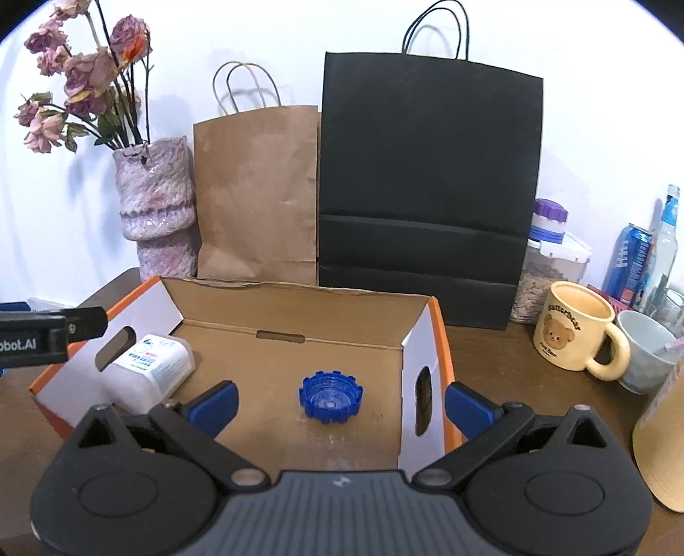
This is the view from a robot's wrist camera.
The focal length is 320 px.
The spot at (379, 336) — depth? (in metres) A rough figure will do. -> 0.35 m.
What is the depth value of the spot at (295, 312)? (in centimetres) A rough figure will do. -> 35 cm.
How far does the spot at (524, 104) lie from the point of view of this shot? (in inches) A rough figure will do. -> 10 in.
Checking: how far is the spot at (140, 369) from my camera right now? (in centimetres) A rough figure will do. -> 24 cm.
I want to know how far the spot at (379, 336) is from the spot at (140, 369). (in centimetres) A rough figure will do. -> 25 cm.
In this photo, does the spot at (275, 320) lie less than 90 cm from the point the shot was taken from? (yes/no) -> Yes.
